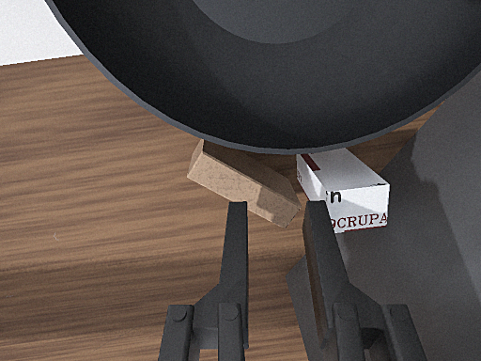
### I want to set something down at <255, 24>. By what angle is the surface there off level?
0 degrees.

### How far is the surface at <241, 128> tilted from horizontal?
70 degrees.

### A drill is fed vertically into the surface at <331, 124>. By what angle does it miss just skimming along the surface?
23 degrees.

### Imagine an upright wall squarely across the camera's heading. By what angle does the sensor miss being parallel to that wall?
68 degrees.

